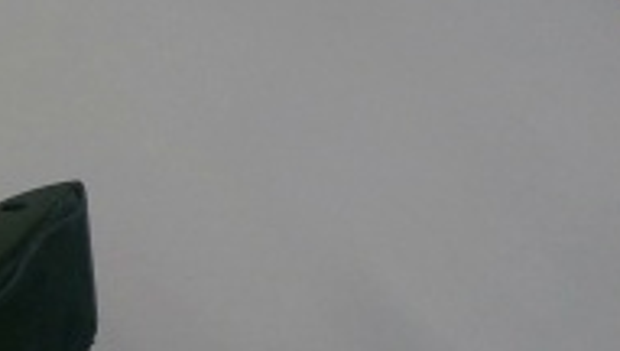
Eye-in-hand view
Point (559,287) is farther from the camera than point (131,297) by 0.046 metres.
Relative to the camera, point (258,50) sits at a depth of 0.262 metres.
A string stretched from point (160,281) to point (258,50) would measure 0.111 metres.
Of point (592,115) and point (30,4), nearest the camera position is point (30,4).
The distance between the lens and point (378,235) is 0.214 metres.
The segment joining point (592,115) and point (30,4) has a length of 0.226 metres.
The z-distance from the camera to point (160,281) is 0.181 metres.
